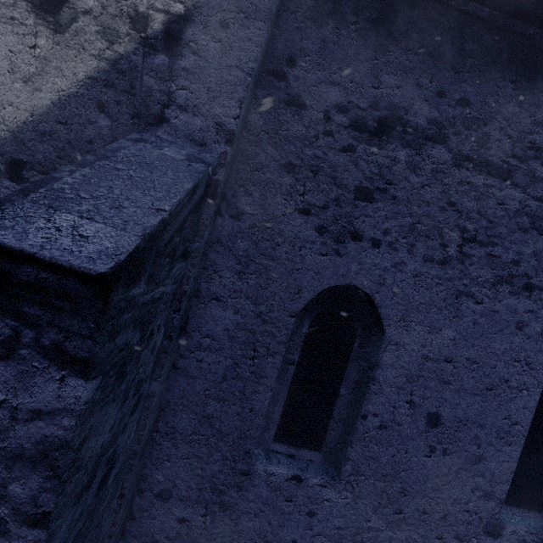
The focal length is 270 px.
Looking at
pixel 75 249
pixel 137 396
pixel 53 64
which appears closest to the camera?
pixel 75 249

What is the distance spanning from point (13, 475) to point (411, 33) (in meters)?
4.56

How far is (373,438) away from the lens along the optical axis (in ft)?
9.75

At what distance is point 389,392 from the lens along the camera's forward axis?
296 centimetres

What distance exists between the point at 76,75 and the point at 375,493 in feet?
16.5

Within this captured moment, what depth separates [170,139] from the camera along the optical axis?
2.30m

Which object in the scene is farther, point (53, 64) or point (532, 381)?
point (532, 381)

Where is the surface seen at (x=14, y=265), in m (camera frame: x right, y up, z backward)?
(-1.08, 0.03, -1.14)

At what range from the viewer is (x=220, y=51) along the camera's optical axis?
2.35m

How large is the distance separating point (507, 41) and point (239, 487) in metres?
5.49

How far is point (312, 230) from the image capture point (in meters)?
2.82

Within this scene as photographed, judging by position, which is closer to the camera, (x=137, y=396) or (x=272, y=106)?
(x=137, y=396)

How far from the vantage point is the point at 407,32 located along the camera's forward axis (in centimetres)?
277

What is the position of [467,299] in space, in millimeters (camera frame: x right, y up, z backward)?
(2131, -299, -2945)

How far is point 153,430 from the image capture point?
112 inches

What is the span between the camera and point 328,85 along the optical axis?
276 centimetres

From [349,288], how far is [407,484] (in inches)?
89.1

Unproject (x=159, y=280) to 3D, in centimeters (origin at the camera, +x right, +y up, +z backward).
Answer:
(-74, -6, -180)

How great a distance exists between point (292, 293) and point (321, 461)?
6.70ft

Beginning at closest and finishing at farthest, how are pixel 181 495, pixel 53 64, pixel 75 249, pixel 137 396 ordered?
pixel 75 249
pixel 137 396
pixel 53 64
pixel 181 495

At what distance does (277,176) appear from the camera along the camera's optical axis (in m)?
2.78

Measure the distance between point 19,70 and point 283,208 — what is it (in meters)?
2.52
